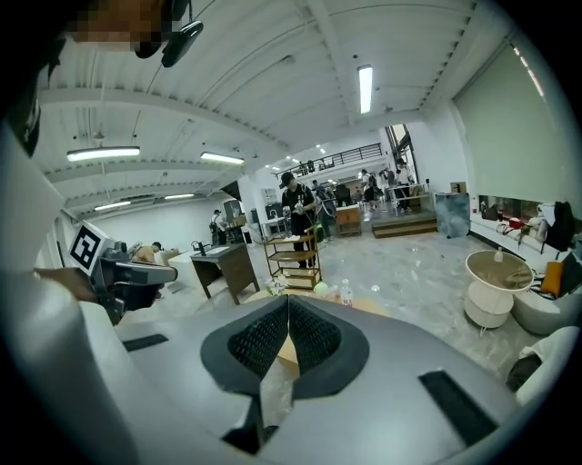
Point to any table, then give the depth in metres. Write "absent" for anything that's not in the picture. column 374, row 305, 0.7 metres
